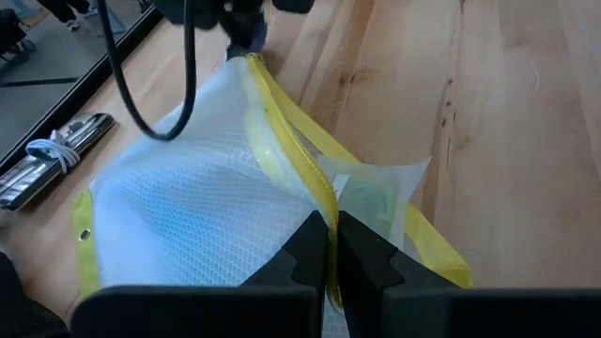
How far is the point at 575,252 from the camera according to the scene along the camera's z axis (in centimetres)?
16.7

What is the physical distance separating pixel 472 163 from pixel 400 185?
53 millimetres

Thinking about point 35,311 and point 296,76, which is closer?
point 35,311

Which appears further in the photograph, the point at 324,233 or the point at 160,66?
the point at 160,66

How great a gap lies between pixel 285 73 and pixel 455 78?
17.9 centimetres

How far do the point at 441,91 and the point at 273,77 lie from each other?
18.0cm

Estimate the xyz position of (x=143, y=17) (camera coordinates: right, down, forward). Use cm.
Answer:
(-29.4, -28.4, 55.5)

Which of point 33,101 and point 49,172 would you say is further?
point 33,101

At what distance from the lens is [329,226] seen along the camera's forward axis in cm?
9.2

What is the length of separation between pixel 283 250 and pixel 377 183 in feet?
0.53

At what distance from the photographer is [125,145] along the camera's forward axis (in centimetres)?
36.2

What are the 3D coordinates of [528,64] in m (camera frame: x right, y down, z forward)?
(0.190, -0.090, 0.253)

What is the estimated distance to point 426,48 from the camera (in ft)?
0.99

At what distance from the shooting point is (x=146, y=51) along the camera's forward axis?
50.8 centimetres

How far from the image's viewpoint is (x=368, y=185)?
224 mm

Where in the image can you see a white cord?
(52, 149)

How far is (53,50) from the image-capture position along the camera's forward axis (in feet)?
10.34

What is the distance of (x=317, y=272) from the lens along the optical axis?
0.209 ft
